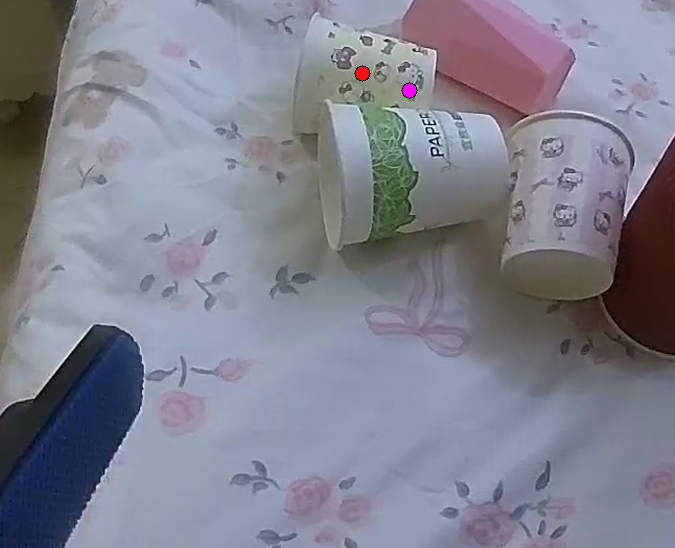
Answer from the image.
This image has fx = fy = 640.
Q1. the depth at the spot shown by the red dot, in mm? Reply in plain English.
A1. Approximately 316 millimeters.

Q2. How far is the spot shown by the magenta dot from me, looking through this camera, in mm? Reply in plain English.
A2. 318 millimeters from the camera.

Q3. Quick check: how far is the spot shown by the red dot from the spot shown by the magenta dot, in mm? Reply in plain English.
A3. It comes to 26 millimeters.

